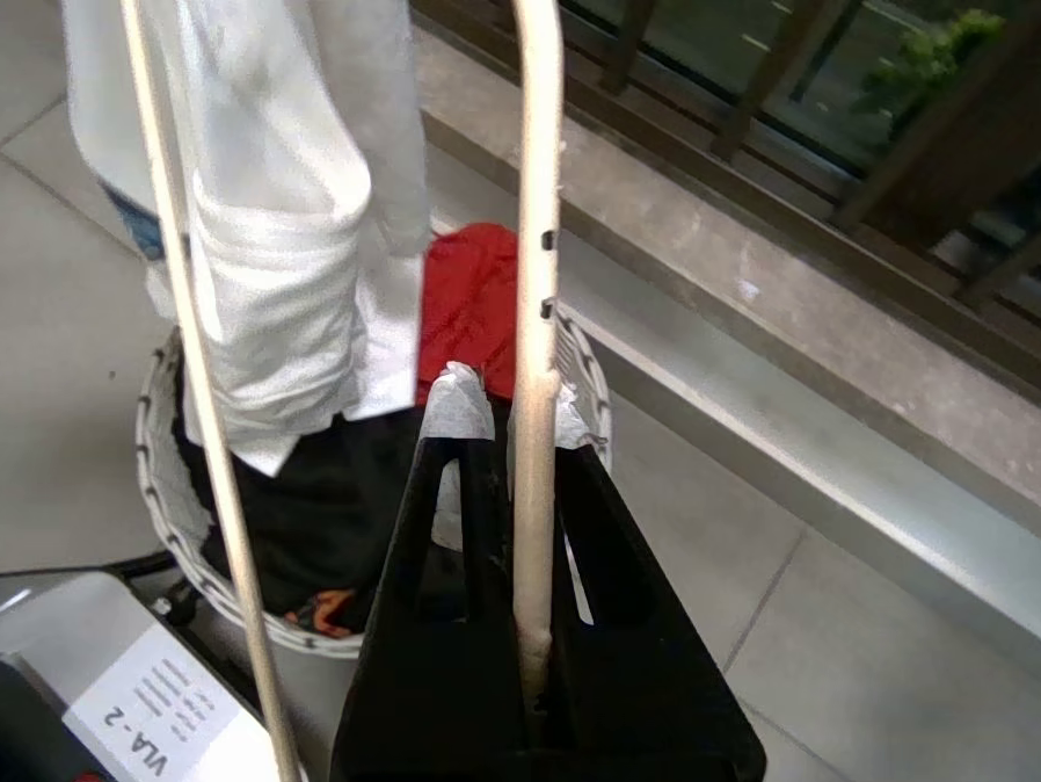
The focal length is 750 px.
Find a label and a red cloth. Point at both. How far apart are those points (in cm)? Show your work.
Label: pixel (151, 715), depth ≈ 57.3 cm
Red cloth: pixel (471, 256), depth ≈ 59.1 cm
Difference across the image ≈ 43.1 cm
Depth difference = 59.1 - 57.3 = 1.8 cm
Distance = √(difference across the image² + depth difference²) = √(43.1² + 1.8²) = 43.1 cm
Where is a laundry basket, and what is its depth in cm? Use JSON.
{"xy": [182, 520], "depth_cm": 58.0}
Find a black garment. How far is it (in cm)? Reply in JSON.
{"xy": [321, 512], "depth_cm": 58.9}
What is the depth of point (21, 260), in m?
1.00
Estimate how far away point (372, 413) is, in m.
0.57
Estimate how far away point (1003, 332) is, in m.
0.65
